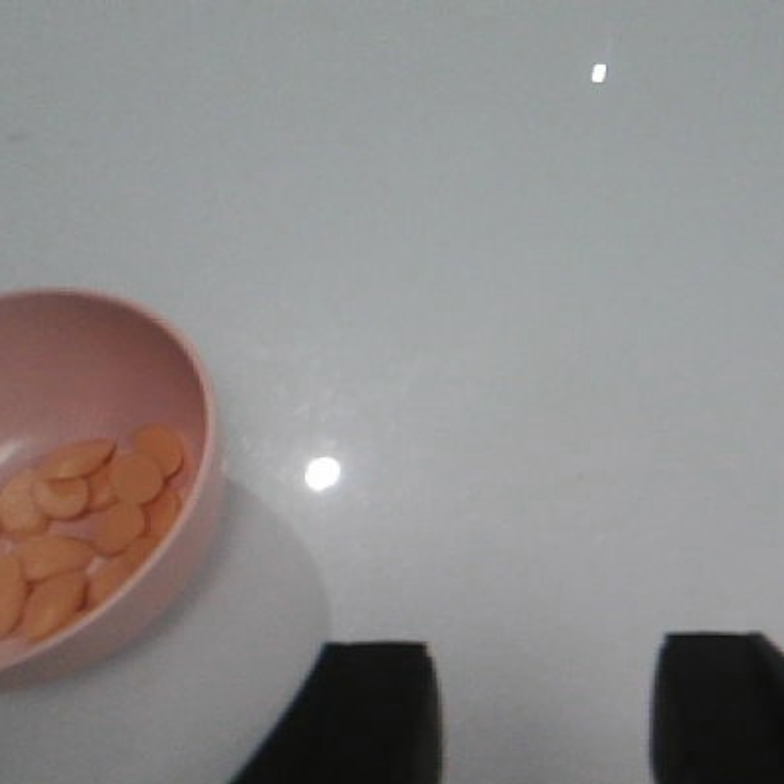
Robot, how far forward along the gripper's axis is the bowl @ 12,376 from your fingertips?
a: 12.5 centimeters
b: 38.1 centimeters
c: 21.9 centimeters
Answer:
c
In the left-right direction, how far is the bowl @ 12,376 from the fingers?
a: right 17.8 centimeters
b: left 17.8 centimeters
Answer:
b
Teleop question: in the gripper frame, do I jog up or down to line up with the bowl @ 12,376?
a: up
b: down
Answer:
b
